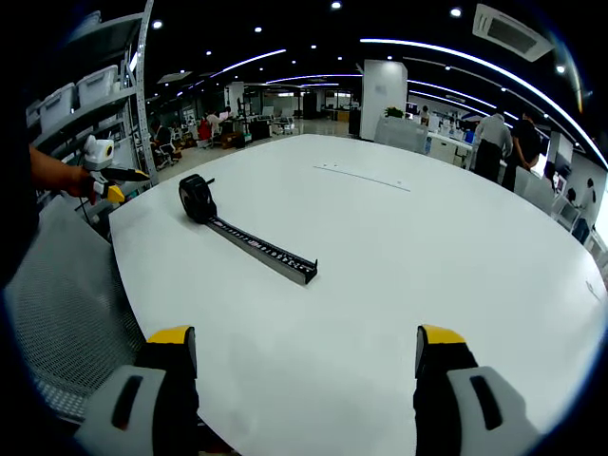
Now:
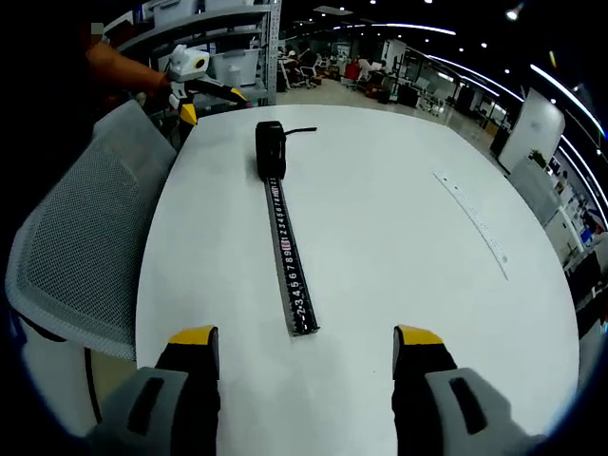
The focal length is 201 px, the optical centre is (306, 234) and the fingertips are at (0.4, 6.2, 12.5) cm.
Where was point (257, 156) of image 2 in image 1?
[187, 210]
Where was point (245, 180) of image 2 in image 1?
[188, 229]
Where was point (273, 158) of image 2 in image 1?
[204, 203]
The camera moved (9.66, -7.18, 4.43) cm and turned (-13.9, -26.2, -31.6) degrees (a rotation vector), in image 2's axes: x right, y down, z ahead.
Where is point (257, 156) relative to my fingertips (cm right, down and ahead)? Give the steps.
Same point in image 1: (187, 210)
Lens distortion: too large to triangulate
Depth by eye ≈ 29.4 cm
Right of the camera ≈ -7.6 cm
Down from the camera ≈ -12.4 cm
Offset = (right, down, depth) - fingertips = (-7.6, -12.4, 29.4) - (0.4, 6.2, 12.5) = (-8.0, -18.6, 16.9) cm
If I closed now, would that point be between the fingertips? no
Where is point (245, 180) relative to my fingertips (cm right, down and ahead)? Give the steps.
Same point in image 1: (188, 229)
Lens distortion: too large to triangulate
Depth by eye ≈ 31.3 cm
Right of the camera ≈ -10.0 cm
Down from the camera ≈ -8.9 cm
Offset = (right, down, depth) - fingertips = (-10.0, -8.9, 31.3) - (0.4, 6.2, 12.5) = (-10.4, -15.1, 18.8) cm
If I closed now, would that point be between the fingertips? no
